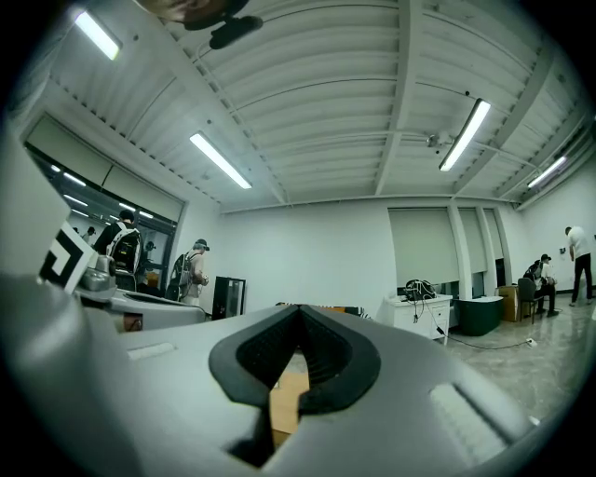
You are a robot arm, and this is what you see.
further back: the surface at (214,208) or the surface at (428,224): surface at (214,208)
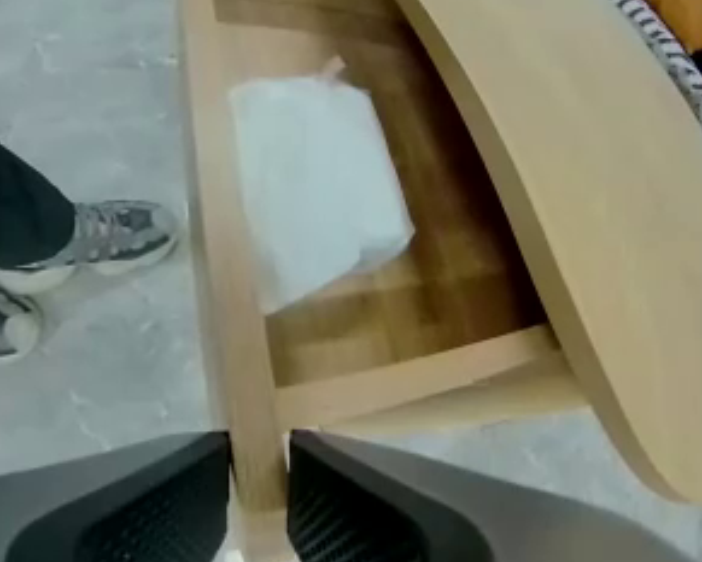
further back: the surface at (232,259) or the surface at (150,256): surface at (150,256)
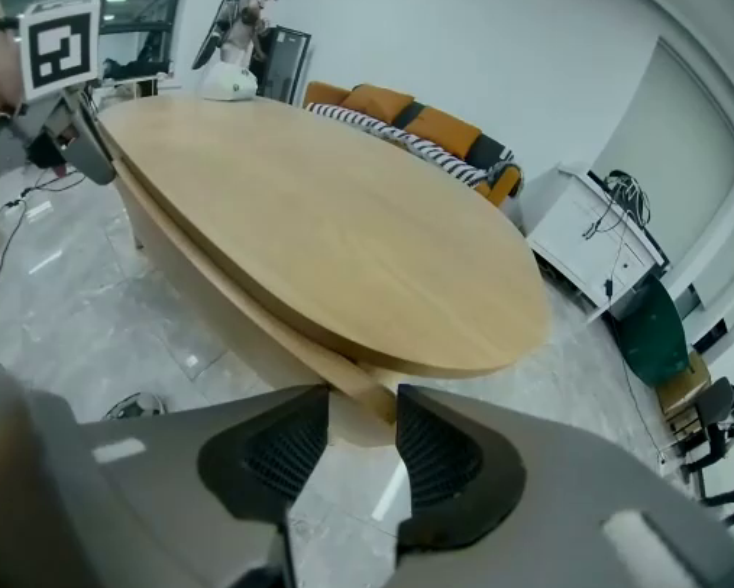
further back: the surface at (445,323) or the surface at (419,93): surface at (419,93)
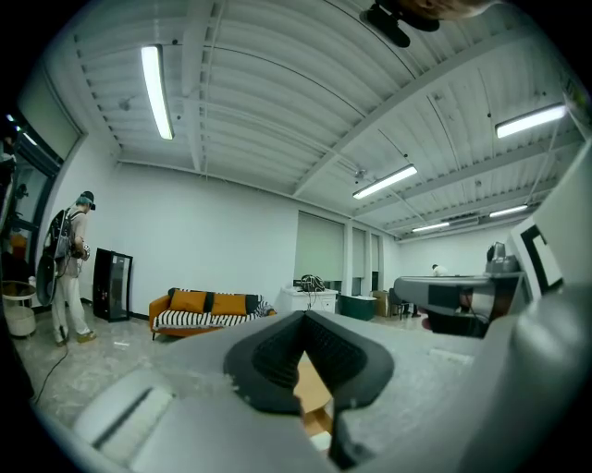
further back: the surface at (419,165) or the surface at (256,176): surface at (256,176)
